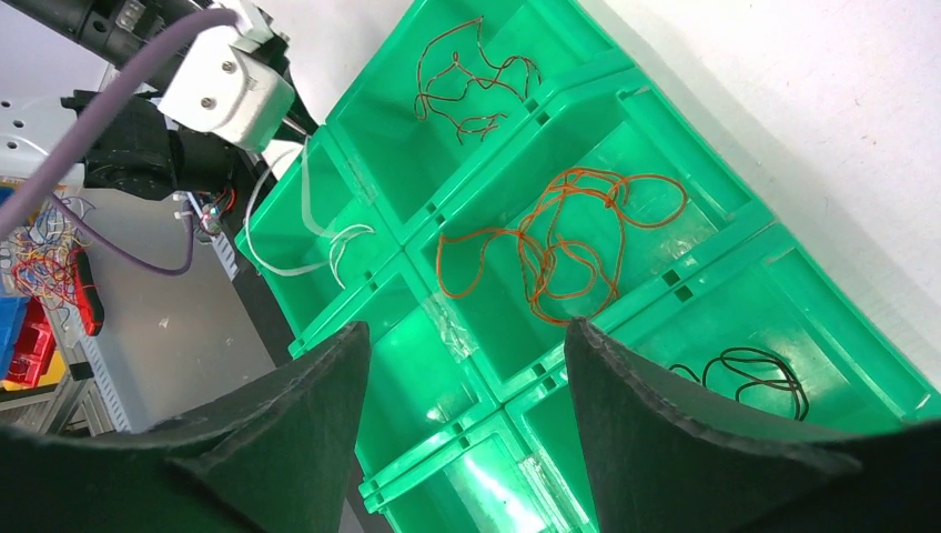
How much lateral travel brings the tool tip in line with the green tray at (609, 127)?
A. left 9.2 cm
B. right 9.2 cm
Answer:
B.
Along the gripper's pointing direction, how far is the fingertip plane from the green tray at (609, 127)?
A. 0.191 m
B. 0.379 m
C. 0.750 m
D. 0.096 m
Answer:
A.
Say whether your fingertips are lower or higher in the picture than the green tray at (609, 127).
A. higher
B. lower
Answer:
B.
